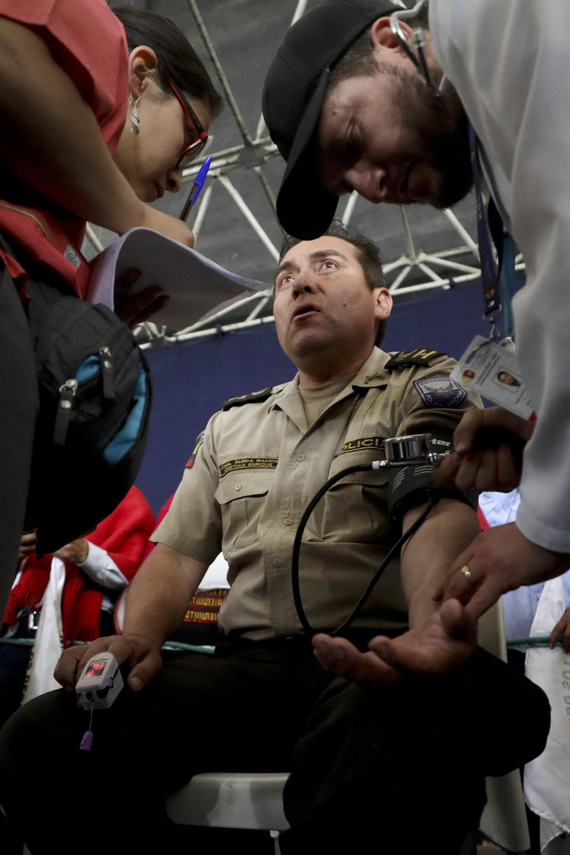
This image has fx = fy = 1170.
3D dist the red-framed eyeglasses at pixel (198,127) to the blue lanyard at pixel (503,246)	39cm
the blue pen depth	149cm
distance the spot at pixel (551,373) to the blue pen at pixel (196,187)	61cm
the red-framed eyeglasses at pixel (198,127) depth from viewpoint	138cm
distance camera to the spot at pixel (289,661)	151cm
